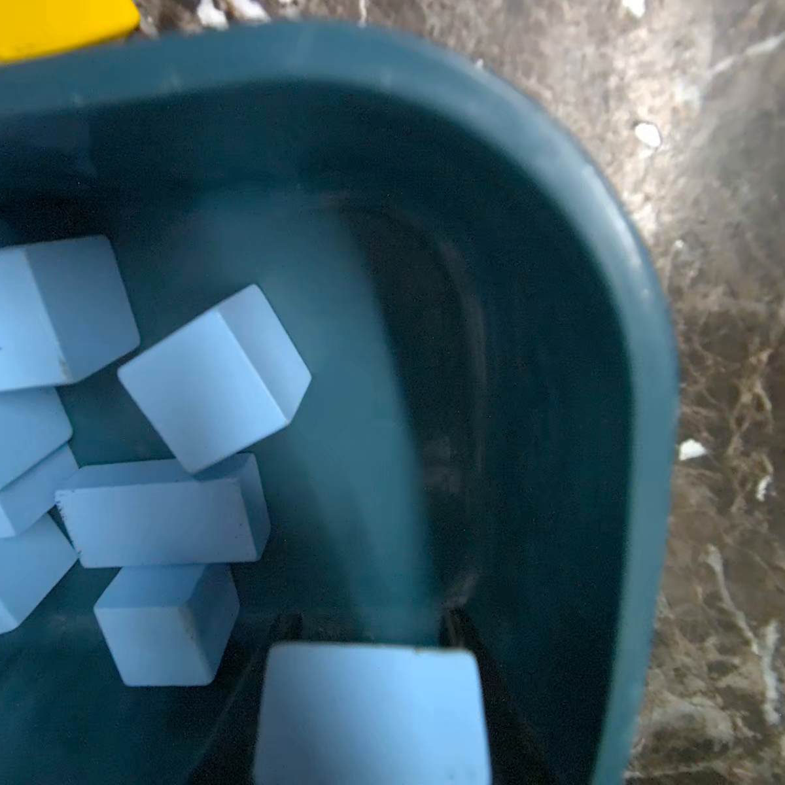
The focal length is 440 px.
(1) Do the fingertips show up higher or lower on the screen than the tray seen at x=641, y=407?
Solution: Lower.
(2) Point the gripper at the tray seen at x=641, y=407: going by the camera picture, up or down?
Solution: Up.
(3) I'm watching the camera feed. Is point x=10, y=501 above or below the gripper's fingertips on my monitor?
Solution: Above.
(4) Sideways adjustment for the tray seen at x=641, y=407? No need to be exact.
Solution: Right: 0.04 m.
